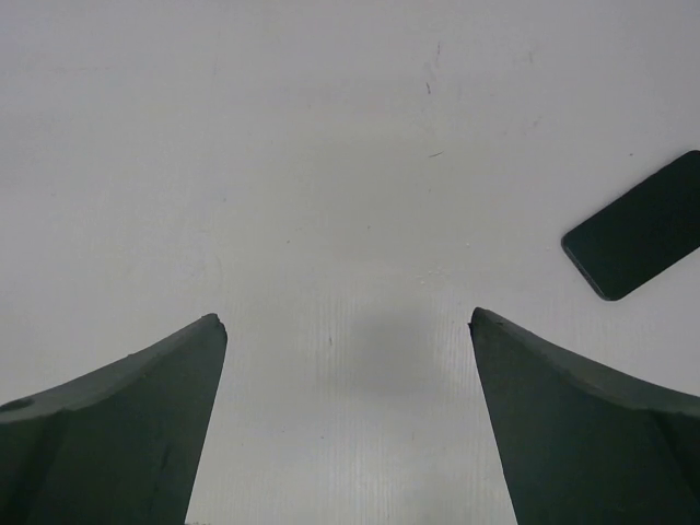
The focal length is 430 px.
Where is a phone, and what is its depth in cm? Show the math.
Location: (645, 230)
Endpoints: (626, 192), (673, 263)
Span in the image = √((673 - 626)² + (263 - 192)²) = 85 px
Actual span ≈ 7.1 cm
Distance = focal length × actual span / span in the image = 430 × 7.1 / 85 = 35.9 cm
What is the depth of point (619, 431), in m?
0.067
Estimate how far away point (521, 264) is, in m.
0.375
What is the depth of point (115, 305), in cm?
41.0
